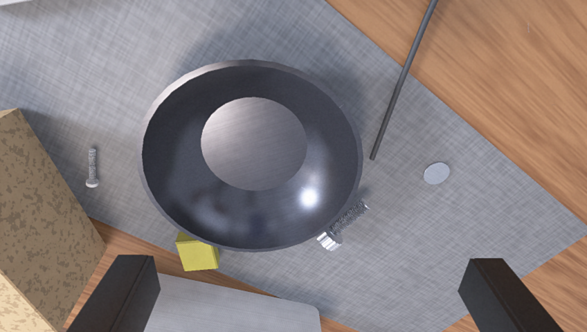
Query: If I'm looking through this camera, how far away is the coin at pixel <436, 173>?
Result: 24.5 centimeters
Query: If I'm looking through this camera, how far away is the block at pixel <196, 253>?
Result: 25.6 centimeters
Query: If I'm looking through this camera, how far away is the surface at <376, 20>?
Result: 19.0 centimeters
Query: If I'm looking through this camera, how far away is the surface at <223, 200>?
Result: 23.5 centimeters
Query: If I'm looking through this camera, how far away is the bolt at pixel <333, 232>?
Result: 25.0 centimeters
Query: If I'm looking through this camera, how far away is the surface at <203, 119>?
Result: 20.8 centimeters
